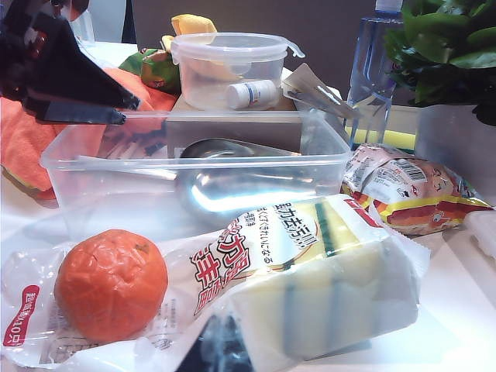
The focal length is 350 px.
How far forward of the tool tip is the smaller lidded container at pixel (233, 66), along the tool axis, in m?
around 0.390 metres
How far forward of the tool tip is the small white bottle at pixel (252, 95), along the tool axis, in m?
around 0.402 metres
How far forward of the tool tip is the brown carton at pixel (233, 125), along the tool axis, in m?
around 0.355 metres
How far forward of the tool tip is the sponge pack at pixel (309, 270), along the tool axis, in m?
around 0.092 metres
How far forward of the tool tip is the box at pixel (193, 166), along the tool axis, in m?
around 0.213 metres
